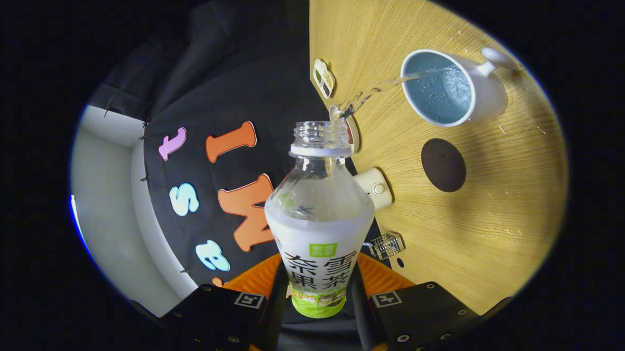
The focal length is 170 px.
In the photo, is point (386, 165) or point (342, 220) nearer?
point (342, 220)

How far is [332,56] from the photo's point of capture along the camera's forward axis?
0.360 meters

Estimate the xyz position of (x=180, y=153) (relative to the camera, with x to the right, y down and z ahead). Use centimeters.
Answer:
(-76.2, -15.1, 76.3)

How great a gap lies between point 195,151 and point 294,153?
3.049 ft

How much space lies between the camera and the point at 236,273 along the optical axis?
0.717 metres

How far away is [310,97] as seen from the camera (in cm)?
76.4

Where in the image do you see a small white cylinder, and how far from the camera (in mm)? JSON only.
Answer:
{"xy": [375, 189], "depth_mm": 397}

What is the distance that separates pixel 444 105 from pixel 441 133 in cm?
9.0

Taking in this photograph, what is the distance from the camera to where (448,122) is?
0.363ft

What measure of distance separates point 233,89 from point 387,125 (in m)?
0.878

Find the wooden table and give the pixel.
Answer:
(481,212)

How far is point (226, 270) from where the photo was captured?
2.358 ft

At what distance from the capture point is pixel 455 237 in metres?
0.217

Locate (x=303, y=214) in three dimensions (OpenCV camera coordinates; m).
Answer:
(-0.004, 0.020, 0.075)

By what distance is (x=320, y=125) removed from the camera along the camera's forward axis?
0.078m

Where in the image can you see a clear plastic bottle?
(319, 216)

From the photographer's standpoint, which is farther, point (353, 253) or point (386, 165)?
point (386, 165)

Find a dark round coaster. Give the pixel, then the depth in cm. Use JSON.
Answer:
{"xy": [443, 165], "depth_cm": 21.2}

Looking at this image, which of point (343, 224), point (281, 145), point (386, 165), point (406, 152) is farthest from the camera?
point (281, 145)

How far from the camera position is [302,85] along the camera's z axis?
769mm

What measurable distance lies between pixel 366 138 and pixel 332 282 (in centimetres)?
41.6

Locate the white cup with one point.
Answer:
(485, 100)
